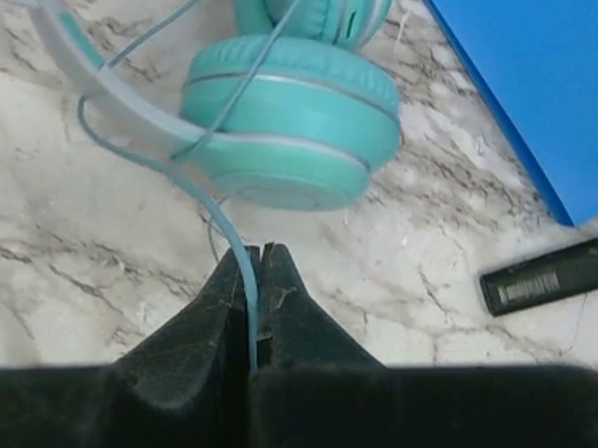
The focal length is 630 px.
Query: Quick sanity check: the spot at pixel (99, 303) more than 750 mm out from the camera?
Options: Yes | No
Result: No
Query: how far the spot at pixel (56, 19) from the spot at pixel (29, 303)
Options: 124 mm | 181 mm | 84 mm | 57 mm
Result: 181 mm
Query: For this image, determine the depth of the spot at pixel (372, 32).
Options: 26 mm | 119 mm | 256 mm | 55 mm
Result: 256 mm
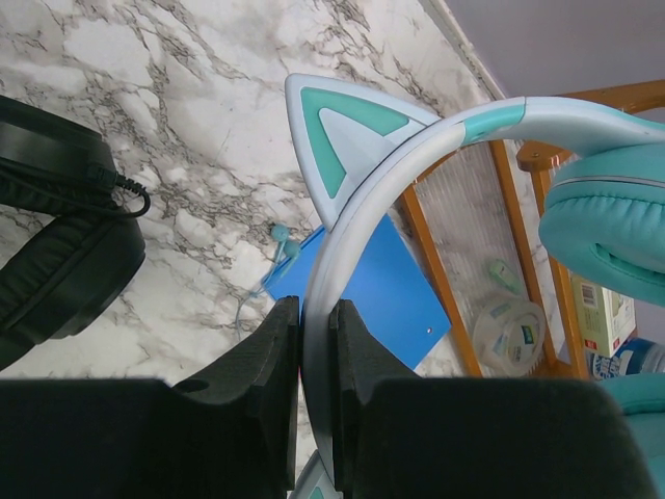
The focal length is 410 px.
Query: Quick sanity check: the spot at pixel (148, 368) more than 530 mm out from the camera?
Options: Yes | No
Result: No
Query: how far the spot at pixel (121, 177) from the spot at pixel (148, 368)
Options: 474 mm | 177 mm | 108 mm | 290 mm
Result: 177 mm
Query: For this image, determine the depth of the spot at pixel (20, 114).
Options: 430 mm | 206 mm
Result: 206 mm
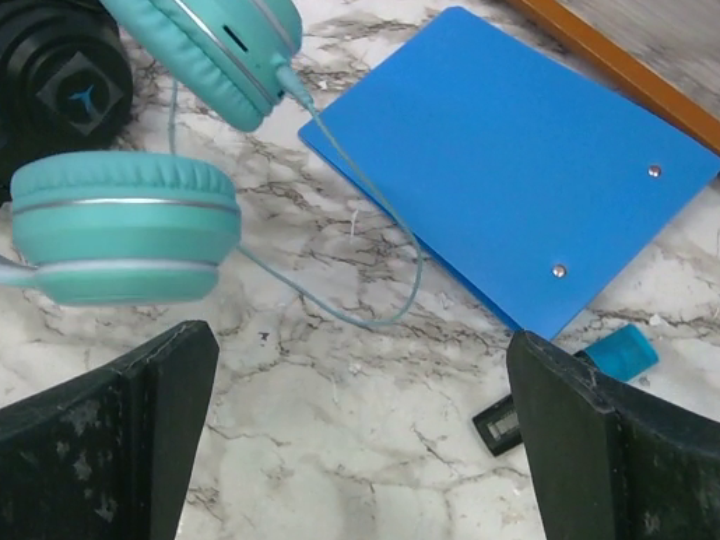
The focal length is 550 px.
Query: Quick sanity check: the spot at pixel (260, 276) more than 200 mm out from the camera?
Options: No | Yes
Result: Yes
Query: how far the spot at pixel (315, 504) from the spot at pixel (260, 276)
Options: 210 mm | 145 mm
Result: 145 mm
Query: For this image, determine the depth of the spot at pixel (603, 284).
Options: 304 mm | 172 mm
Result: 304 mm
